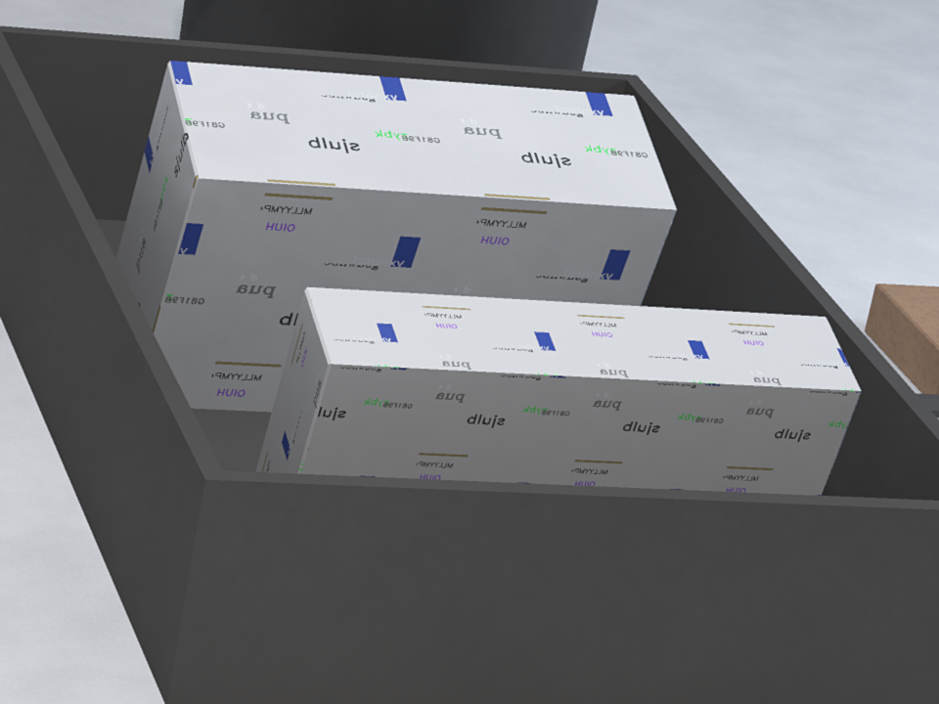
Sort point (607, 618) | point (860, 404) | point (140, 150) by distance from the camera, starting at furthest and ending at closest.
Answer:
point (140, 150) > point (860, 404) > point (607, 618)

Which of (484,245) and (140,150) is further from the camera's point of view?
(140,150)

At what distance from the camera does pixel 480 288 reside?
1.366m

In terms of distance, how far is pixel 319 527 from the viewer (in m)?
1.171

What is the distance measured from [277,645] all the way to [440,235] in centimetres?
21.0

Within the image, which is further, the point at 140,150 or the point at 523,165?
the point at 140,150

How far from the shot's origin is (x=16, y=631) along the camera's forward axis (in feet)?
3.968

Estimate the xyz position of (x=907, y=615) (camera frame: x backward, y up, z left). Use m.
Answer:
(-1.242, -0.082, -0.135)

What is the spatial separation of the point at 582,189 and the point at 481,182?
36 millimetres

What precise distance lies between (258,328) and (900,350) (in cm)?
29.5

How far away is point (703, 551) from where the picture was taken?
1211 mm

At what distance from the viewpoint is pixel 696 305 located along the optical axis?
1.479 metres

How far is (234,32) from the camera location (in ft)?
5.254

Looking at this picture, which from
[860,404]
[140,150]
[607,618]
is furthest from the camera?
[140,150]

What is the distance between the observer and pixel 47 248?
1.361m

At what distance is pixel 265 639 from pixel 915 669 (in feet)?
0.693

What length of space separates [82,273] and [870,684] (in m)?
0.289

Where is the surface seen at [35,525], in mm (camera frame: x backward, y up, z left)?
(-1278, -55, 138)

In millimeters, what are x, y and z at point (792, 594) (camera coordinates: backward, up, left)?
(-1227, -74, -99)

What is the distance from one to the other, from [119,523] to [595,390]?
0.153 m

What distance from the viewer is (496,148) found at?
1359 mm

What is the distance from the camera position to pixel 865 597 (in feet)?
4.051

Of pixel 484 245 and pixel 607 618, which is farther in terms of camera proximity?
pixel 484 245
